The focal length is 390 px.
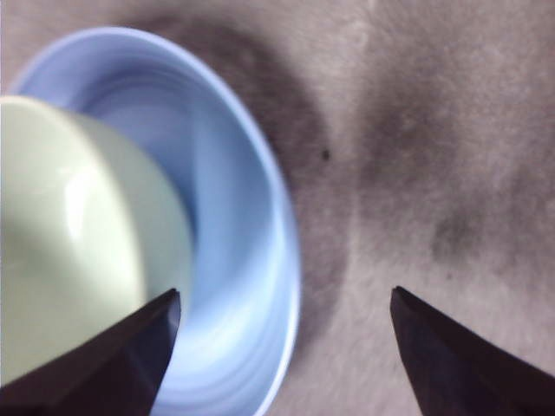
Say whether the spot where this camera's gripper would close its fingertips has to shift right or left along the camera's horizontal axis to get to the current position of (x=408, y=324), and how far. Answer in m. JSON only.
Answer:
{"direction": "right", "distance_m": 0.032}

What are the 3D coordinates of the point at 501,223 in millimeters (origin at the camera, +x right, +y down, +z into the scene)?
(72, 5, 130)

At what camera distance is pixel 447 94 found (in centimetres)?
13.3

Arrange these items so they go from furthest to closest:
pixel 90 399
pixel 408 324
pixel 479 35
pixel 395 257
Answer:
pixel 395 257
pixel 479 35
pixel 408 324
pixel 90 399

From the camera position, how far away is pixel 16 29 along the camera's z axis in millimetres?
233

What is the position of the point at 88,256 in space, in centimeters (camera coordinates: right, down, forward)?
(-10.0, 2.5, 20.1)

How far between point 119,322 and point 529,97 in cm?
13.6

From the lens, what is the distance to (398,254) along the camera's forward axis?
0.147 meters

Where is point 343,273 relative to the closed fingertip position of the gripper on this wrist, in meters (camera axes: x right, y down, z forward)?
(0.023, -0.003, 0.035)

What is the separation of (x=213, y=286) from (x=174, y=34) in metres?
0.119

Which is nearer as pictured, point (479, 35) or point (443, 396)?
point (443, 396)

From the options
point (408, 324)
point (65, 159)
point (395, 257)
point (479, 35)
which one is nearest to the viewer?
point (408, 324)

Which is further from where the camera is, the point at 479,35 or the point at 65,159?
the point at 65,159

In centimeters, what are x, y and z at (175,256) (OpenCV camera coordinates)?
(-4.1, 1.9, 14.9)

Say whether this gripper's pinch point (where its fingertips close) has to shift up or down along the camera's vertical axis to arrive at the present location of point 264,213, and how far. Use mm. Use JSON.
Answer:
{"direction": "up", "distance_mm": 27}

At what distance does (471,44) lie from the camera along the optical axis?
0.128 m

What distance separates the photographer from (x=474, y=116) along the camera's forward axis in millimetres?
130

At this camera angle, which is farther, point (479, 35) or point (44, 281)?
point (44, 281)

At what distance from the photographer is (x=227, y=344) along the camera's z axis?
0.185 metres

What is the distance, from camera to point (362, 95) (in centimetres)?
14.6

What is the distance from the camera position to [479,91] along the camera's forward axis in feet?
0.422

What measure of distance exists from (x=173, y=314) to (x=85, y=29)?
171 mm

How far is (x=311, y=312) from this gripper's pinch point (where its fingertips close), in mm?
47

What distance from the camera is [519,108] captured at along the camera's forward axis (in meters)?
0.124

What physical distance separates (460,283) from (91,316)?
169 millimetres

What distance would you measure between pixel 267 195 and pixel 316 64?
0.182 ft

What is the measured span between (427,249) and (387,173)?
3.1 centimetres
